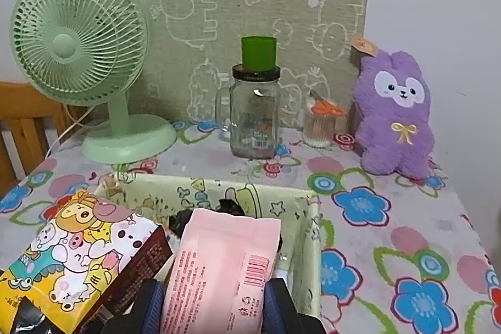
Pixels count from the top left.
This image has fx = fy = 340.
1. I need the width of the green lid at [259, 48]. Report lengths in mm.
Approx. 49 mm.
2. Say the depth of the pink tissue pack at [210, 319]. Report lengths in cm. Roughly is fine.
Approx. 12 cm.
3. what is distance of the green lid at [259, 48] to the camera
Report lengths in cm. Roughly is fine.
Approx. 44 cm.
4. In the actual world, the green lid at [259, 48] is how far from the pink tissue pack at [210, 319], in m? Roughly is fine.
Approx. 0.42 m.
